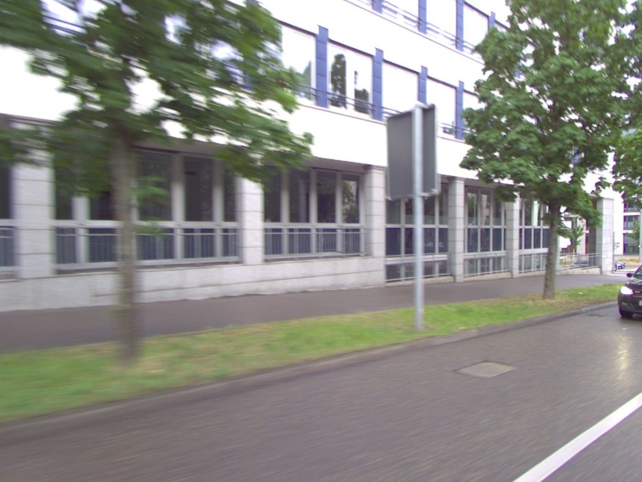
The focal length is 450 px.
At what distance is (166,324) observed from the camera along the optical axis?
804cm

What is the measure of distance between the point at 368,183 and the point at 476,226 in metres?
10.1

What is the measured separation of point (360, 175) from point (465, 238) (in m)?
5.25

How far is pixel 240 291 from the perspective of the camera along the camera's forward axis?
12.1 m

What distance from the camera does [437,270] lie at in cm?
2111

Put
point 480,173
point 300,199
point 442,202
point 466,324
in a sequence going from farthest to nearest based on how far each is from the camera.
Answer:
point 442,202
point 300,199
point 480,173
point 466,324

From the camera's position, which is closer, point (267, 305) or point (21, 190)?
point (21, 190)

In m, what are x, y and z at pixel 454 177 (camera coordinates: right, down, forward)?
(5.53, -2.55, 18.61)

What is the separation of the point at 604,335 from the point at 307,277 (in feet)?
25.8

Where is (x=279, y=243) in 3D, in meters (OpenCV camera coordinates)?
(-1.39, 0.07, 15.35)

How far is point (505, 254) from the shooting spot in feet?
81.8

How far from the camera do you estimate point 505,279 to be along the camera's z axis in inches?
781

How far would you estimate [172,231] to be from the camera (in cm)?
1295

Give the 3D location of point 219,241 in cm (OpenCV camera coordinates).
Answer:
(-260, 1, 1170)

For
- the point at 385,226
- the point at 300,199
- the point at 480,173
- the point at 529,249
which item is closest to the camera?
the point at 480,173

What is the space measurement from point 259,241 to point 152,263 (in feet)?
9.50

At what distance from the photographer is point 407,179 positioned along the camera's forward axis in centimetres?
863

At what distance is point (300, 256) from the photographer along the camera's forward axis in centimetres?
1451

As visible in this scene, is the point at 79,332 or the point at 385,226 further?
the point at 385,226

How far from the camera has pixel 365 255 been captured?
15217mm

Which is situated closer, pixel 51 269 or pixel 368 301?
pixel 51 269

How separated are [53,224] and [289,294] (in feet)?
19.8

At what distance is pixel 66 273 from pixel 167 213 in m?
4.43
